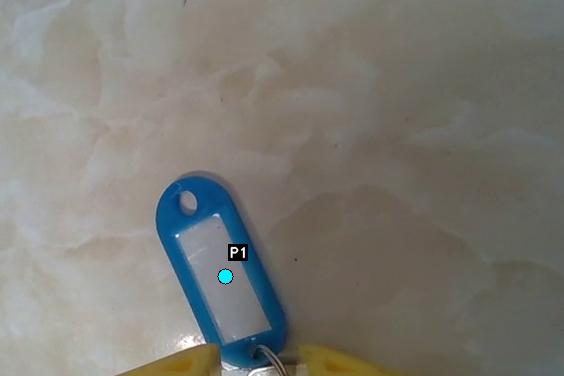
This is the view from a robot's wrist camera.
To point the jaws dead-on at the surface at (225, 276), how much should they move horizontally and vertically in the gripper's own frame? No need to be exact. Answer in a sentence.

Move the gripper 0.01 m left and 0.01 m up.

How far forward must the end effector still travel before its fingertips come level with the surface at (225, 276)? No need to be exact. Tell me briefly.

Something like 0.02 m.

